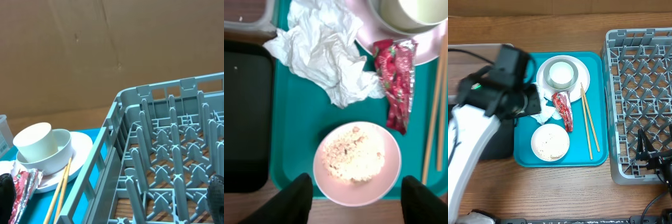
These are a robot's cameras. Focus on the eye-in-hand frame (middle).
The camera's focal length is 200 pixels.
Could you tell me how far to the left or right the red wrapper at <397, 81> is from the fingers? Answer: 5.4 centimeters to the right
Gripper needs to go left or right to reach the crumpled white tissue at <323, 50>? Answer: Left
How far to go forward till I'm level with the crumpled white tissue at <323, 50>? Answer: 18.3 centimeters
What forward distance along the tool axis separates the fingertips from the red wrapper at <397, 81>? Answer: 19.1 centimeters
